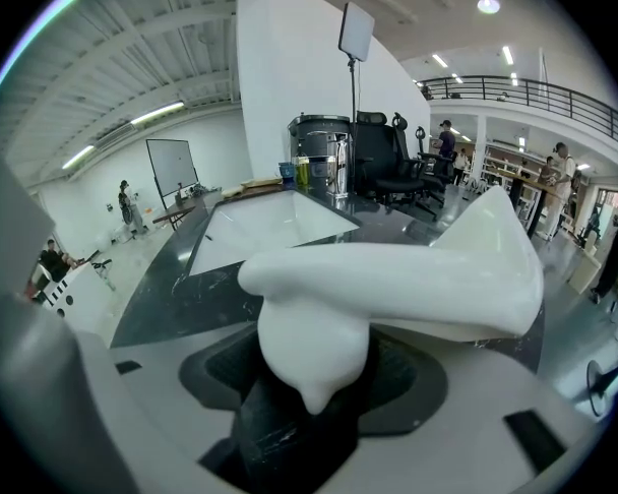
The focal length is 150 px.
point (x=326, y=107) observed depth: 4.2 ft
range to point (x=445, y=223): 5.1 ft
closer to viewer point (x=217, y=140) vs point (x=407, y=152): point (x=407, y=152)
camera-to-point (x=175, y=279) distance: 0.6 ft
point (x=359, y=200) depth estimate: 1.4 ft
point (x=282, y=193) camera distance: 2.1 ft
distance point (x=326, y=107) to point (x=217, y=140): 11.7 ft
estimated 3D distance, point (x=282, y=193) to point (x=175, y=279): 1.7 ft
